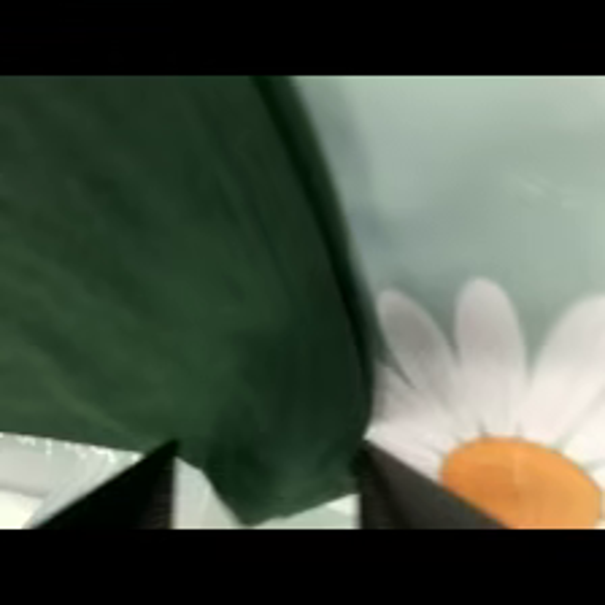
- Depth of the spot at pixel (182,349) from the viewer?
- About 19.1 centimetres.
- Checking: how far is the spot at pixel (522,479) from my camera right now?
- About 17.7 centimetres.
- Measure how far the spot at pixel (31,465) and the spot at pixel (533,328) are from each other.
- About 23.2 centimetres.
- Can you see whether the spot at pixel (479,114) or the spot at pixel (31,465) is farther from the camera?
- The spot at pixel (31,465).
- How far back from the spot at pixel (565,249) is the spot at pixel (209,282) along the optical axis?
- About 4.4 centimetres.
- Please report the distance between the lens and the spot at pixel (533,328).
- About 14.4 centimetres.
